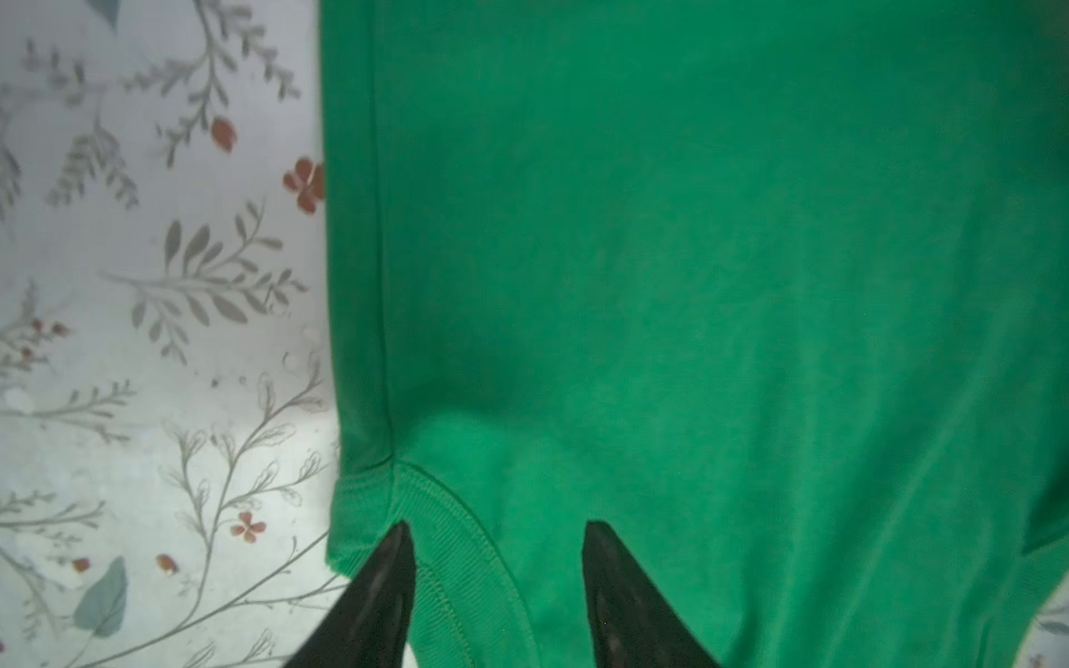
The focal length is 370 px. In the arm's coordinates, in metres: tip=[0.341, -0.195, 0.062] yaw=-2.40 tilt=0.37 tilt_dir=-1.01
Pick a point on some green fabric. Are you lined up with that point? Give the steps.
Green fabric: at (699, 230)
Spot straight below the gripper: (490, 453)
Error right in the picture ~ 0.076 m
Error up in the picture ~ 0.080 m
Picture right, in the arm's axes = (cos(yaw), sin(yaw)) = (cos(-2.40), sin(-2.40)) = (-0.737, -0.675)
Picture up, in the arm's axes = (-sin(yaw), cos(yaw)) = (0.675, -0.737)
Move = error right * picture right + error up * picture up = 0.076 * (-0.737, -0.675) + 0.080 * (0.675, -0.737) = (-0.002, -0.110) m
Goal = tip + move = (0.341, -0.195) + (-0.002, -0.110) = (0.339, -0.305) m
Length of the move = sqrt((-0.002)**2 + (-0.110)**2) = 0.110 m
Lined up (within 0.02 m)? 0.110 >= 0.02, so no
